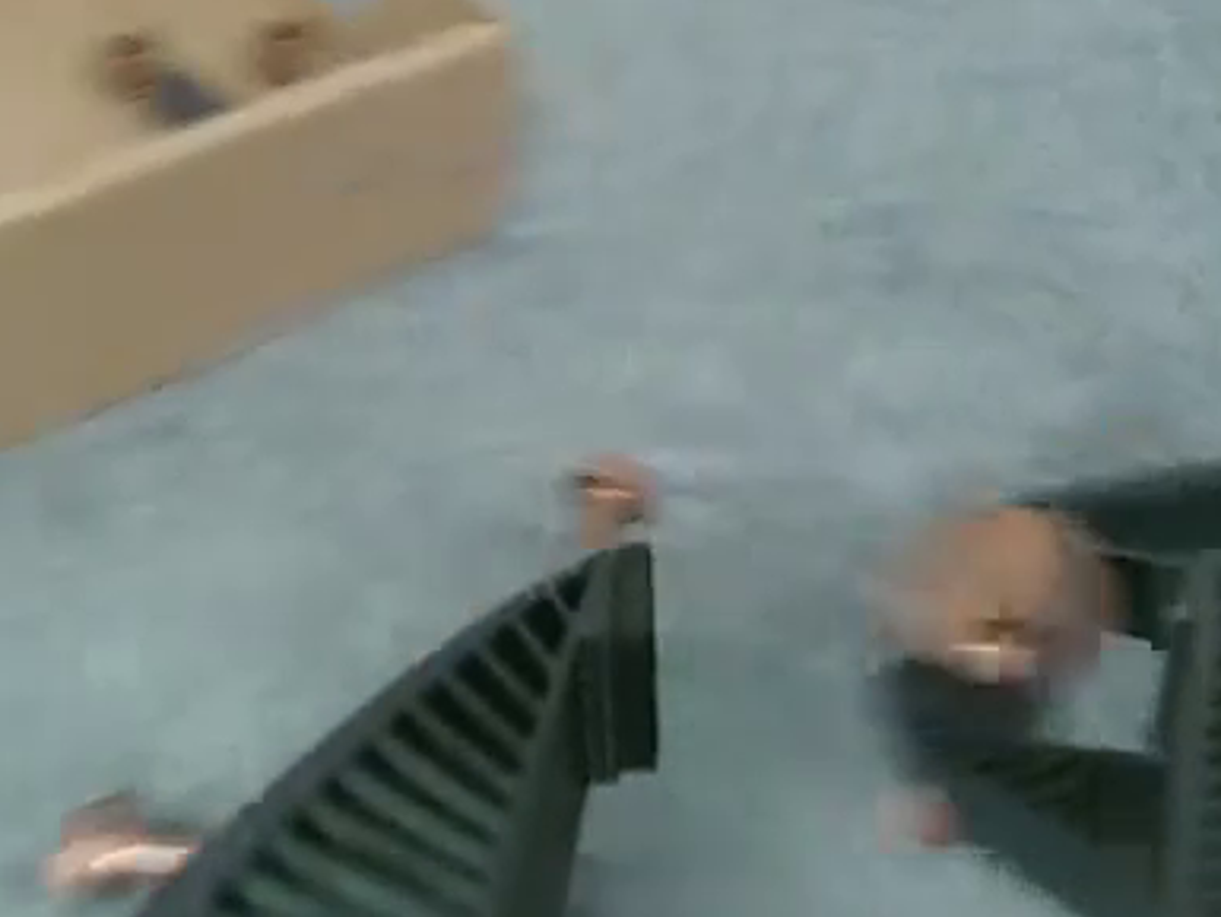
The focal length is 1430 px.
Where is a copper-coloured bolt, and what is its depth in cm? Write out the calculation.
Pixel: (115, 851)
Opposite edges: (123, 794), (123, 890)
Size in the image = 890 − 794 = 96 px
True size ≈ 1.7 cm
Depth = focal length × true size / size in the image = 1430 × 1.7 / 96 = 25.3 cm
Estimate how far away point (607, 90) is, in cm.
44.7
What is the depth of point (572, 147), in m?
0.427
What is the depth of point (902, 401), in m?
0.384
